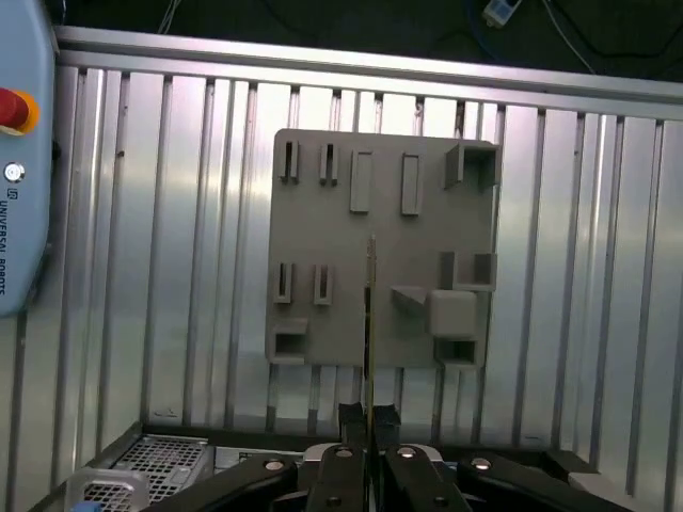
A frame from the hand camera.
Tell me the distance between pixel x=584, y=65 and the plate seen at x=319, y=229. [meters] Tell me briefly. The vector from pixel x=584, y=65 to the plate seen at x=319, y=229 has a length of 1.267 m.
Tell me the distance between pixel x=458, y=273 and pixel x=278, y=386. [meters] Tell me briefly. The vector from pixel x=458, y=273 to pixel x=278, y=386 has a length of 0.200 m.
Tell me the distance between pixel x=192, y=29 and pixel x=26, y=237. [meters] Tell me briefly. The vector from pixel x=192, y=29 to pixel x=26, y=237 has a length of 1.087 m.
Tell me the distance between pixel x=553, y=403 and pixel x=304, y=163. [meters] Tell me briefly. The vector from pixel x=553, y=403 to pixel x=304, y=163 has a length of 0.331 m.
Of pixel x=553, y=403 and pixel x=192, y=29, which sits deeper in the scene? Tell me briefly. Measured from the camera, the farther of pixel x=553, y=403 and pixel x=192, y=29 is pixel x=192, y=29.
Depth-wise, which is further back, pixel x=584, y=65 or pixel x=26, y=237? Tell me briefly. Comparing how far pixel x=584, y=65 and pixel x=26, y=237 are from the camera, the farther is pixel x=584, y=65.
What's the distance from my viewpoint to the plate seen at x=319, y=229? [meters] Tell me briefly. In camera coordinates, the plate seen at x=319, y=229 has a depth of 0.389 m.
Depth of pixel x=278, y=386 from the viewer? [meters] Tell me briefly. From the viewpoint of this photo, pixel x=278, y=386 is 0.399 m away.
